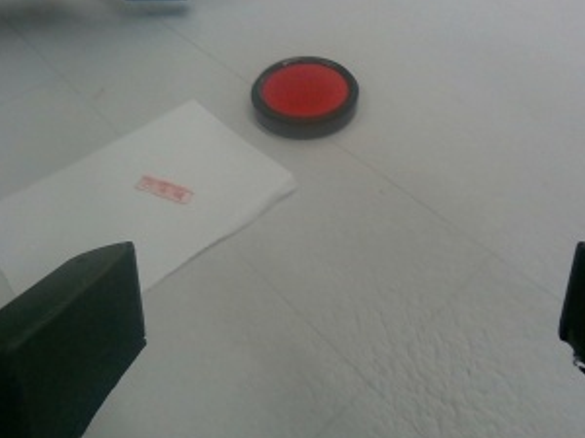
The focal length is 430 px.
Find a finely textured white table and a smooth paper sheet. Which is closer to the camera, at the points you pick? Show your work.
Finely textured white table: pixel (502, 291), depth ≈ 20.1 cm
Smooth paper sheet: pixel (133, 207), depth ≈ 23.5 cm
Depths: 20.1 < 23.5
Closer: finely textured white table
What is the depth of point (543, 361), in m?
0.182
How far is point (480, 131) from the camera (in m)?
0.263
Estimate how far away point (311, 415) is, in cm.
17.2
